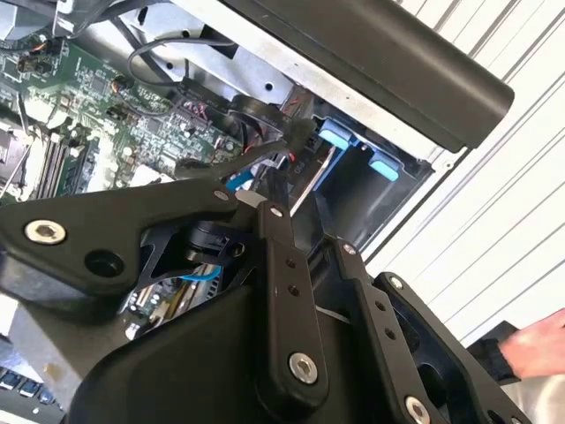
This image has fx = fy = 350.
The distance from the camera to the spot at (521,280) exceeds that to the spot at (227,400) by 33.1 cm.
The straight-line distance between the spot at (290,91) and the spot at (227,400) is 20.5 cm.
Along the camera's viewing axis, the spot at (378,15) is 14.8 cm out.
